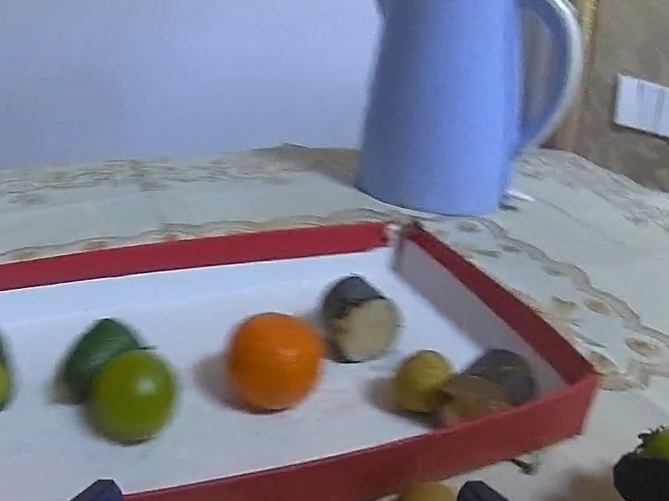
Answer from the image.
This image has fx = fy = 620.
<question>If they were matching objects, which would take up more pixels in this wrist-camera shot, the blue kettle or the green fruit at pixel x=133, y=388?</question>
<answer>The green fruit</answer>
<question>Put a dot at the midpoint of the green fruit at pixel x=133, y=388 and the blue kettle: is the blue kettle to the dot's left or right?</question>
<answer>Right</answer>
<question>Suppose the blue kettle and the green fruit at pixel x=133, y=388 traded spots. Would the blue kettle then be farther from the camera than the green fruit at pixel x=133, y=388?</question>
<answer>No</answer>
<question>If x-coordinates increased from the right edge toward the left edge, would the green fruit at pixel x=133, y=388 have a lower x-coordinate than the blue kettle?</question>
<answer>No</answer>
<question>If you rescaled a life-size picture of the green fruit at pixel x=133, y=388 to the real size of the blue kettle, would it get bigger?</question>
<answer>Yes</answer>
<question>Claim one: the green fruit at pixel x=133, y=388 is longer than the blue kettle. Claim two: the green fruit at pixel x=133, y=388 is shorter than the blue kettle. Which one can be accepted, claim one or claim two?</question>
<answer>Claim two</answer>
